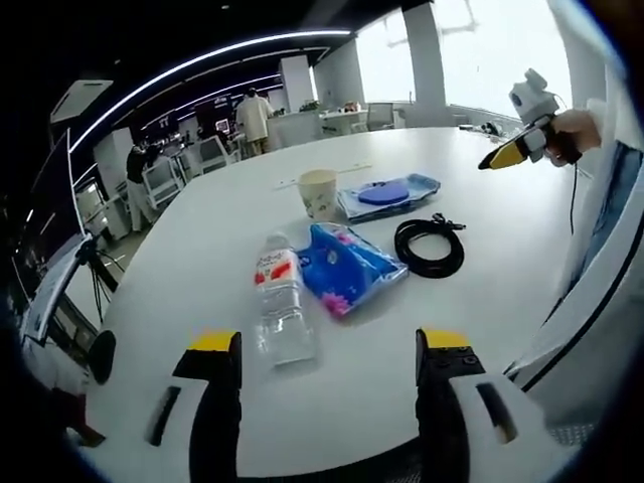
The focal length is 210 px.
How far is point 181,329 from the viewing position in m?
0.221

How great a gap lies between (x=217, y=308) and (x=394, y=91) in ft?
13.269

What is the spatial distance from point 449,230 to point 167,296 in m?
0.469

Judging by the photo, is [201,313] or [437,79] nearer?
[201,313]

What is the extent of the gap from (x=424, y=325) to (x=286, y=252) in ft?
0.556

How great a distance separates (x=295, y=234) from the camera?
36.2cm

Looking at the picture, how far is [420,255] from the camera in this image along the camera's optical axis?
274mm

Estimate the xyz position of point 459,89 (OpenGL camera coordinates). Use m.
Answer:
(1.642, 1.889, -1.781)

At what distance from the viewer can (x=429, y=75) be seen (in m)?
2.044

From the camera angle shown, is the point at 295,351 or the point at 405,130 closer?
the point at 295,351

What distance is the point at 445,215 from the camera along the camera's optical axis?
1.120 ft

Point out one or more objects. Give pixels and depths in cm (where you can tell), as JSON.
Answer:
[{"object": "water bottle", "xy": [281, 308]}, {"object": "desk", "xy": [201, 252], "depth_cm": 36.6}]

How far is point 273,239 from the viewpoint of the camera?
0.279 metres

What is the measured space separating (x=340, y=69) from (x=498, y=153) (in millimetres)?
5763

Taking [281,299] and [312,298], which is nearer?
[281,299]

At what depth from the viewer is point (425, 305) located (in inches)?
8.30

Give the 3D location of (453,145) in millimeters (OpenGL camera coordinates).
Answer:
(554, 418, -760)

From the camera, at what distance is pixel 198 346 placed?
0.078 metres
